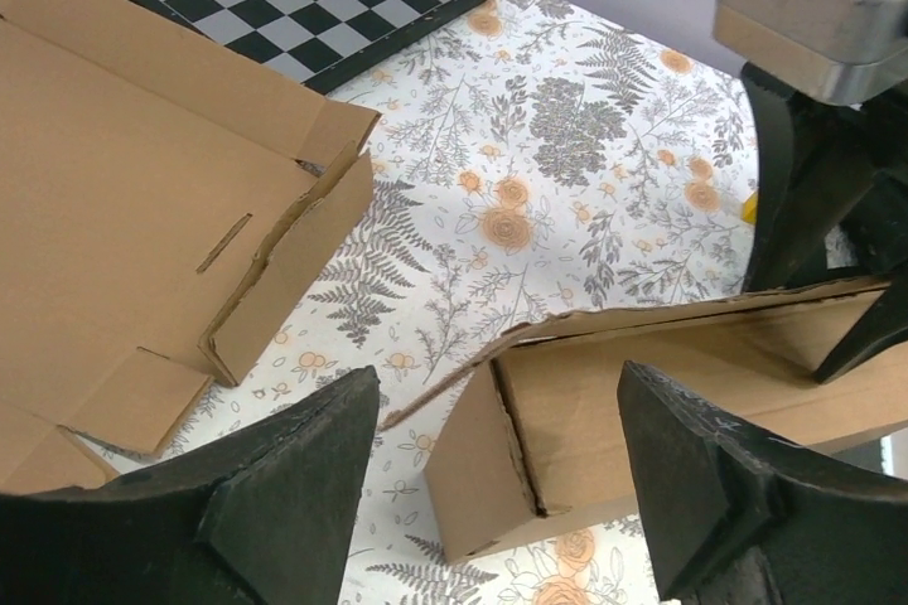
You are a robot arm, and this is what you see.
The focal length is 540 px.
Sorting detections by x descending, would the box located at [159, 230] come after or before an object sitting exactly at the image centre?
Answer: after
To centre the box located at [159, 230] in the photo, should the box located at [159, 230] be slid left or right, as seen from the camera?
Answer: right
